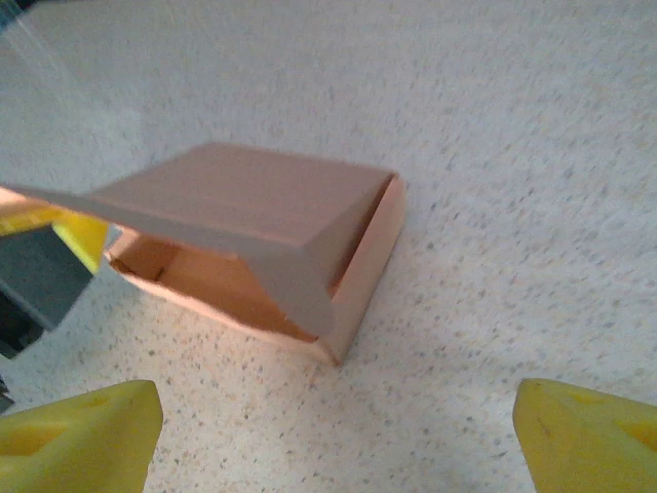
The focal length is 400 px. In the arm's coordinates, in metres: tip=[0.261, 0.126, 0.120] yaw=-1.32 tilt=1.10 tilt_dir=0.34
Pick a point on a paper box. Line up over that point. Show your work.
Paper box: pixel (268, 241)
Where the gripper would land: (384, 470)
Error right in the picture ≈ -0.031 m
Error up in the picture ≈ 0.071 m
Picture right, in the arm's axes = (cos(yaw), sin(yaw)) = (cos(-1.32), sin(-1.32)) = (0.248, -0.969)
Picture up, in the arm's axes = (-sin(yaw), cos(yaw)) = (0.969, 0.248)
Move = error right × picture right + error up × picture up = -0.031 × (0.248, -0.969) + 0.071 × (0.969, 0.248) = (0.061, 0.048) m
Target = tip + move = (0.261, 0.126) + (0.061, 0.048) = (0.322, 0.174) m
Length of the move = √(0.061² + 0.048²) = 0.078 m
Lined up already (within 0.02 m)? 0.078 ≥ 0.02, so no
